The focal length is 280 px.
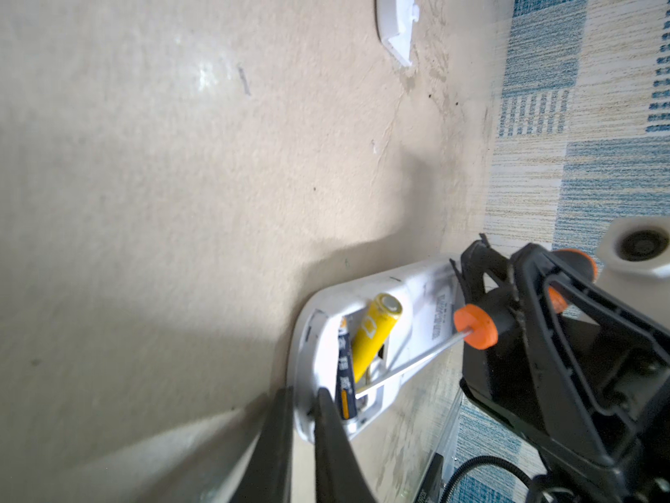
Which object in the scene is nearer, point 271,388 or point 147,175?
point 147,175

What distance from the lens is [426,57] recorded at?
0.177 m

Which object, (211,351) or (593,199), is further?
(593,199)

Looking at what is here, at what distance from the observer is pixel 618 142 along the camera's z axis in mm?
481

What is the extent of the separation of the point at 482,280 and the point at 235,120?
0.146m

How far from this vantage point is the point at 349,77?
0.355ft

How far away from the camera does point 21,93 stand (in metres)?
0.036

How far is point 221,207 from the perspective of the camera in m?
0.068

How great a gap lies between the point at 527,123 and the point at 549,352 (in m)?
0.535

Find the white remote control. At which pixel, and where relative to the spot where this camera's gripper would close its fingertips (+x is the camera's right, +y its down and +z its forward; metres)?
(351, 305), offset (0.017, -0.030, 0.009)

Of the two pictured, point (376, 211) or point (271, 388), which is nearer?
point (271, 388)

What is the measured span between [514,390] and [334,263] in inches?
5.04

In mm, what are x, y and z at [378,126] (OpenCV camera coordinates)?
(20, -56, 135)

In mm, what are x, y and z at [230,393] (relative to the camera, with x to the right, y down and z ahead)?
(-31, 38, 79)

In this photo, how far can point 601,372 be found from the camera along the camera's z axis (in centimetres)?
13.9

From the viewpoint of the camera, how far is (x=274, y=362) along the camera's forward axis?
0.094m

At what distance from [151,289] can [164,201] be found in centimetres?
1.8

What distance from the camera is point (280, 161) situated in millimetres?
83

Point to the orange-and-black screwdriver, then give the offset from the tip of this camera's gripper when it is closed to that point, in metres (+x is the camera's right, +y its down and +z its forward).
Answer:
(475, 331), offset (0.076, -0.014, 0.044)
